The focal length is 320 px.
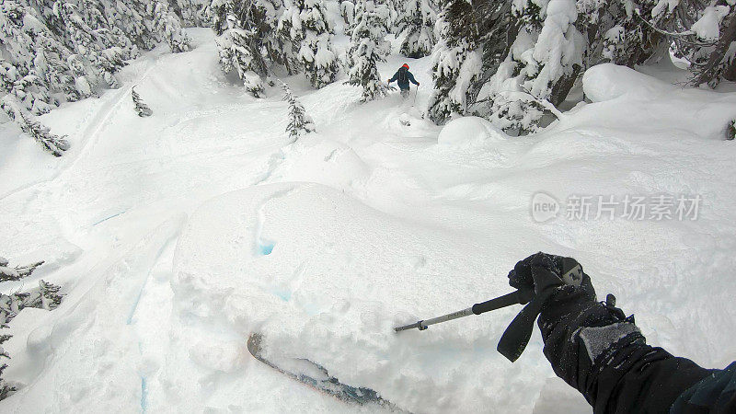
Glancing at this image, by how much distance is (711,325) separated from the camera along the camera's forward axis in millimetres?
3086

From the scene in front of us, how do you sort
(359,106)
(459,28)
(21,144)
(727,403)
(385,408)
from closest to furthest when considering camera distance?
(727,403), (385,408), (459,28), (359,106), (21,144)

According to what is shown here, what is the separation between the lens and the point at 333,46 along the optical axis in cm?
1759

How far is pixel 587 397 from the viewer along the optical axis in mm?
1648

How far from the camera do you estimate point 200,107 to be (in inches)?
730

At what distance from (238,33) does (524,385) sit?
19907 mm

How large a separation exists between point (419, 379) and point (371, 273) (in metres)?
1.31

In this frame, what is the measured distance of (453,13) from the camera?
8.88 meters

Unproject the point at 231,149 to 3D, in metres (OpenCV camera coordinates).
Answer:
(-6.12, -2.58, 14.35)

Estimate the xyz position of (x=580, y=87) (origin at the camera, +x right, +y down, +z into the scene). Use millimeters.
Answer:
(6895, -3857, 10367)

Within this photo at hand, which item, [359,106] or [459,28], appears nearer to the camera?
[459,28]

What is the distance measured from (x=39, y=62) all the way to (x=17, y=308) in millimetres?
26937

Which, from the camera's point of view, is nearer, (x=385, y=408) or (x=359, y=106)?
(x=385, y=408)

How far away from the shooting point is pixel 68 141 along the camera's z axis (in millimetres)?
17594

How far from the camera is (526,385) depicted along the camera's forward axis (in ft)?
9.25

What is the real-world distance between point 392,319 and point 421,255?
41.1 inches

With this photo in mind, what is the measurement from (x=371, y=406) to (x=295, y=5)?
1794 cm

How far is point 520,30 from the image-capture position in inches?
334

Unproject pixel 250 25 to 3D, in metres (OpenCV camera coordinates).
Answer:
(-6.62, -10.25, 18.06)

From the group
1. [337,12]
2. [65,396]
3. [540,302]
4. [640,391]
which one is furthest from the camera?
[337,12]

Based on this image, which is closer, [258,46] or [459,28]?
[459,28]

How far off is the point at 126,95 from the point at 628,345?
82.9 feet

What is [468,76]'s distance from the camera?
9.37 m
